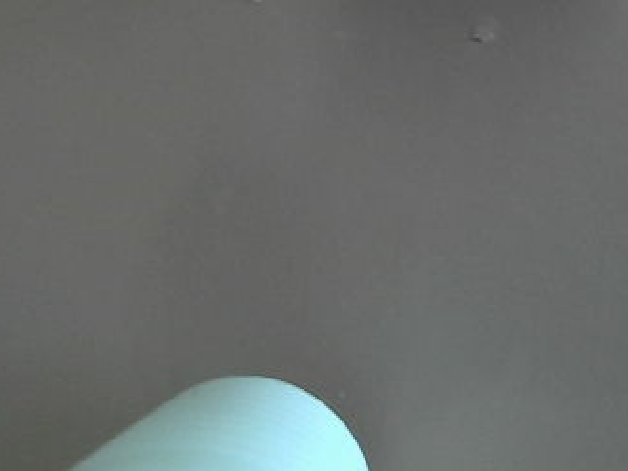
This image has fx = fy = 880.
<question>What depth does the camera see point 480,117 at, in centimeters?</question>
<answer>approximately 21.1 centimeters</answer>
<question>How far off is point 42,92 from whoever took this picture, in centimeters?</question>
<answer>approximately 24.0 centimeters</answer>
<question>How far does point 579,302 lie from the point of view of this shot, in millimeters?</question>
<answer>approximately 209 millimeters</answer>
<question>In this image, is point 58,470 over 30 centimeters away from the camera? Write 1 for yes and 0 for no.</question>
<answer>0</answer>
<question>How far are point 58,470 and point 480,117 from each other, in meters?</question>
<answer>approximately 0.146 meters</answer>
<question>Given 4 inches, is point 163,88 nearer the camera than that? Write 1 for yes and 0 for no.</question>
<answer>0</answer>
